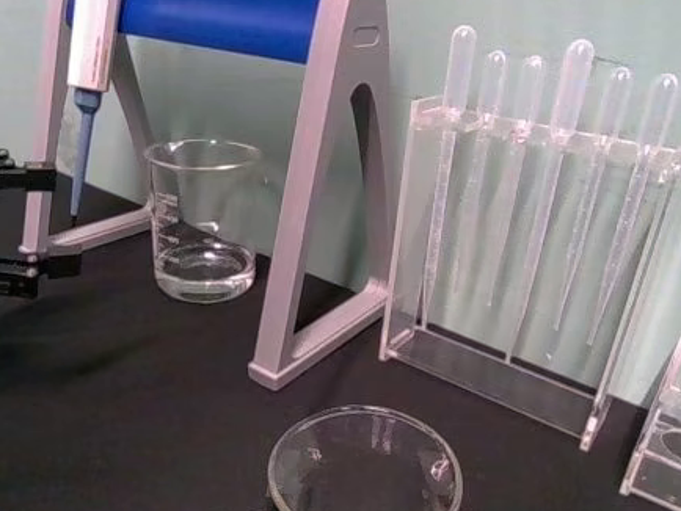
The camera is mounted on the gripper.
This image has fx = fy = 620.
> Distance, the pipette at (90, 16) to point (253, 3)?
14 cm
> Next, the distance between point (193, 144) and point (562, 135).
32 cm
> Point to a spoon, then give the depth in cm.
not in this picture
